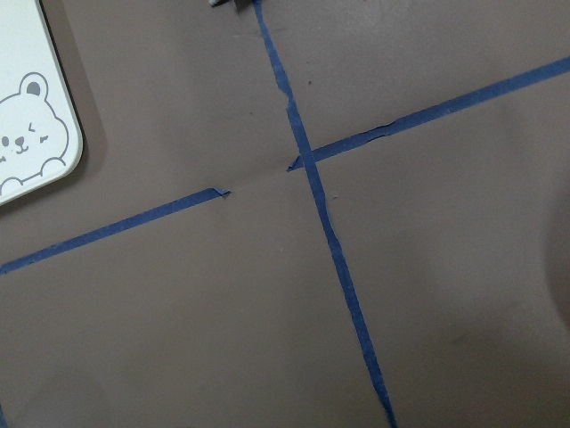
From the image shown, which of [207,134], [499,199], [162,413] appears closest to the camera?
[499,199]

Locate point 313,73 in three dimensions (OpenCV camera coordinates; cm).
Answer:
(2.2, -11.2, 33.3)

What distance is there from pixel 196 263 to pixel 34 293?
18.2 centimetres

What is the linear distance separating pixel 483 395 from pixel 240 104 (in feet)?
0.987

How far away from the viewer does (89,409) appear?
40.2 centimetres

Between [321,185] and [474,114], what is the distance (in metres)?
0.125

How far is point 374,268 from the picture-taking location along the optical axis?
329mm

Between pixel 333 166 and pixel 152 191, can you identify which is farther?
pixel 152 191

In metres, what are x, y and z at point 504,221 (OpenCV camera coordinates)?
(0.161, 0.007, 0.304)

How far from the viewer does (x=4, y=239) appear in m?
0.418

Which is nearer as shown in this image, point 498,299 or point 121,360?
point 498,299

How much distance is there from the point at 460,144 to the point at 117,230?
0.306 meters

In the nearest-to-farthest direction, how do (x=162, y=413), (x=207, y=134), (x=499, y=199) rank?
1. (x=499, y=199)
2. (x=207, y=134)
3. (x=162, y=413)

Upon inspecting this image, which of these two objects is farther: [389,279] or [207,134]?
[207,134]

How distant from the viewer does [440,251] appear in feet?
1.036

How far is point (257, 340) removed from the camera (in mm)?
356

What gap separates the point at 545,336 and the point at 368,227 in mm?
150

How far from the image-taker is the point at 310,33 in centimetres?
33.2

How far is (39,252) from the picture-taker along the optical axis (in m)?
0.408

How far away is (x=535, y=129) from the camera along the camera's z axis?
0.970 feet

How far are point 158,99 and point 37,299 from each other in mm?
235

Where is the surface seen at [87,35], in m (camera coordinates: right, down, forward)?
(-0.185, -0.166, 0.384)

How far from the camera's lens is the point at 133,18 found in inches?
14.62
